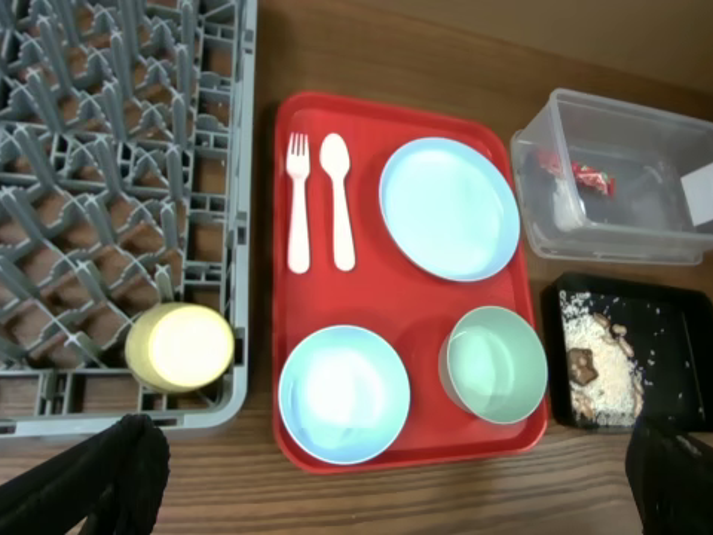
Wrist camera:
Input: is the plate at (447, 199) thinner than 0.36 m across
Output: Yes.
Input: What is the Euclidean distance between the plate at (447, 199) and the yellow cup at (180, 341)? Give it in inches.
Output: Roughly 14.0 in.
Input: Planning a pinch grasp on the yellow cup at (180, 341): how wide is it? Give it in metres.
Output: Roughly 0.073 m.
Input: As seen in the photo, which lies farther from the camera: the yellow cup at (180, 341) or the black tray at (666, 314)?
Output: The black tray.
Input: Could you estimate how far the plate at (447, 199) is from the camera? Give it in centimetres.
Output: Roughly 58.3 cm.
